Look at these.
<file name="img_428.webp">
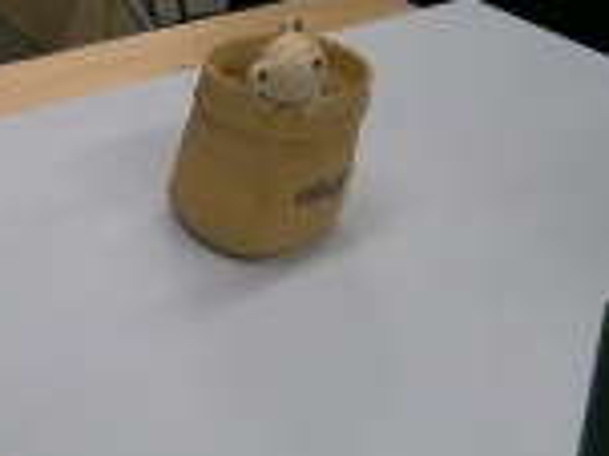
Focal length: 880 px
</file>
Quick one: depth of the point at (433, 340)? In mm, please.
381 millimeters
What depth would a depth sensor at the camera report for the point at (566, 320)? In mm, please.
410 millimeters
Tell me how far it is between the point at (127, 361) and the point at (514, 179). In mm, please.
263 millimeters
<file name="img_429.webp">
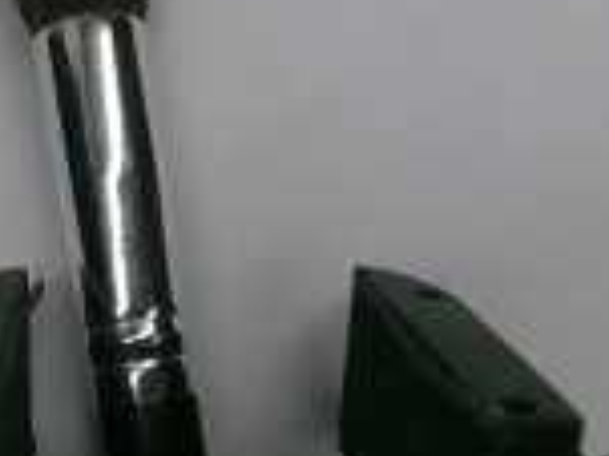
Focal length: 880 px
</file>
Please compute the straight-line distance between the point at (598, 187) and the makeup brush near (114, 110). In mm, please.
65 millimeters
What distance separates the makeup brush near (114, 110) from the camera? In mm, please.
104 millimeters
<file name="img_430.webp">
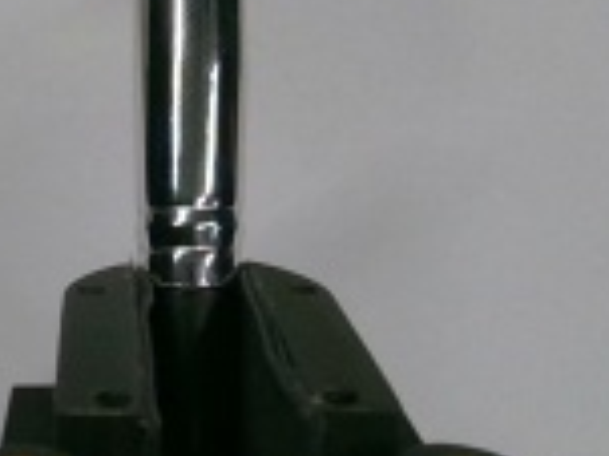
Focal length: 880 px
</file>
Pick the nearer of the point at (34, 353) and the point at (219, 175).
the point at (219, 175)
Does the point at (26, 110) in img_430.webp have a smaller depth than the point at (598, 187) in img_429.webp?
nope
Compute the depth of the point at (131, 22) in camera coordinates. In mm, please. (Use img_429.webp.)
107 millimeters
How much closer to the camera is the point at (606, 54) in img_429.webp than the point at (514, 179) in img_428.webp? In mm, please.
380 millimeters
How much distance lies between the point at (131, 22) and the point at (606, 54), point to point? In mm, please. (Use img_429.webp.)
65 millimeters
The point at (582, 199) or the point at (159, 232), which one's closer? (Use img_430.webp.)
the point at (159, 232)
